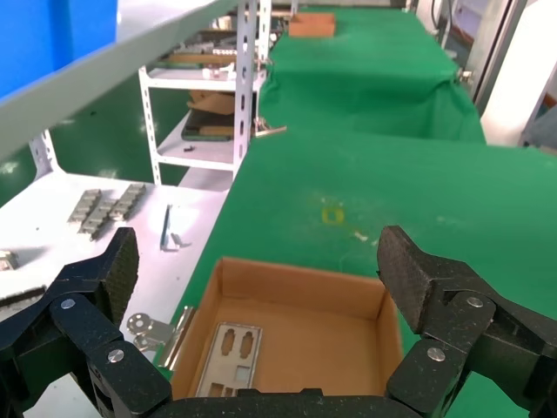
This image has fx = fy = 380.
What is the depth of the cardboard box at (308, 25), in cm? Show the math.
Physical size ≈ 17.5 cm
Endpoints: (290, 25), (334, 25)
Apparent size = 334 − 290 = 44 px
Distance from the camera = focal length × physical size / apparent size = 380 × 17.5 / 44 = 151.1 cm
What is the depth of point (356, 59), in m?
1.24
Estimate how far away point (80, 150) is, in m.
2.40
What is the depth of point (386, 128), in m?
1.25
